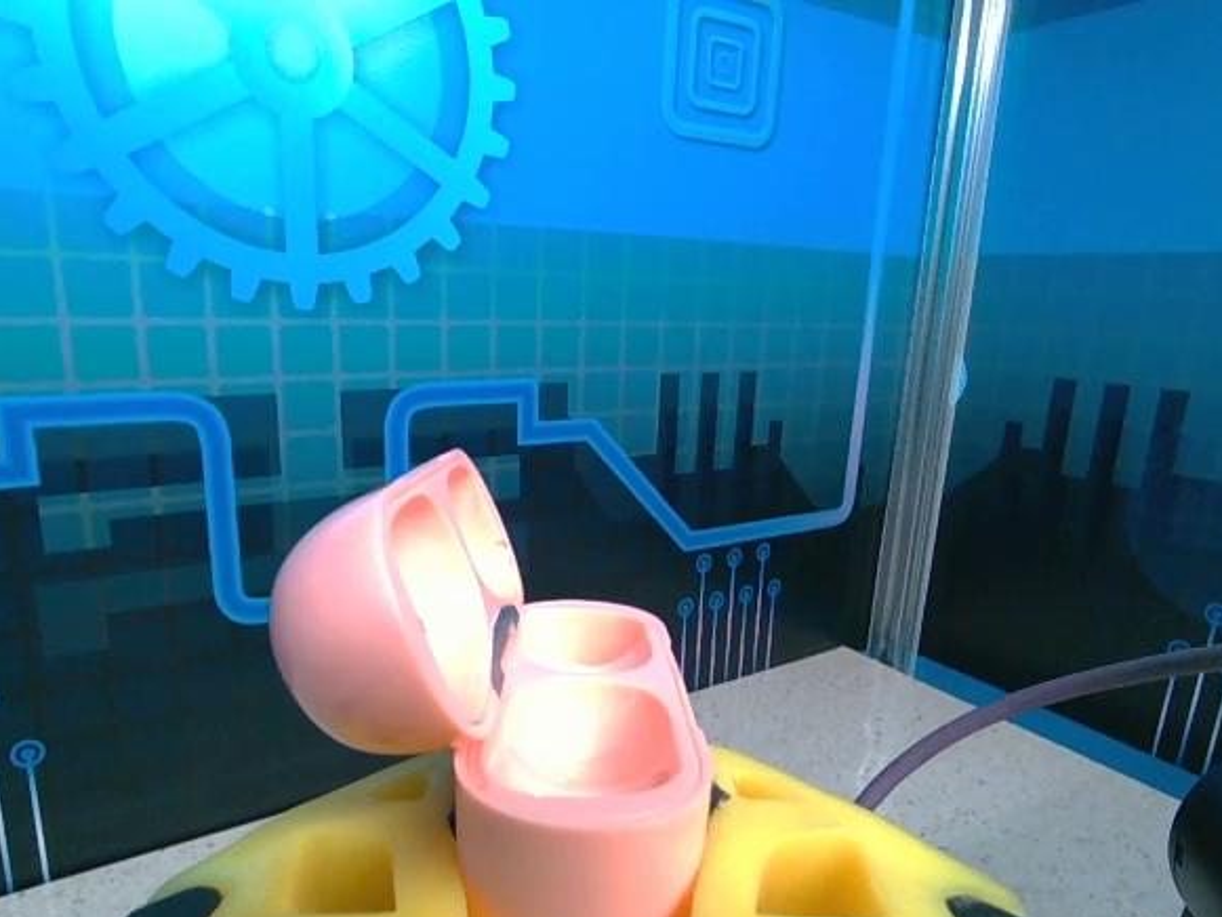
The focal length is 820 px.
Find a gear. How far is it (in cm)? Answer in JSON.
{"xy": [289, 47], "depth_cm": 47.4}
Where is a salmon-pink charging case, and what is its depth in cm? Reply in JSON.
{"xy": [583, 762], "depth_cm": 7.5}
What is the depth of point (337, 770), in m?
0.59
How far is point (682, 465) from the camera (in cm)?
70.1
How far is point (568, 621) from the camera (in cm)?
10.5
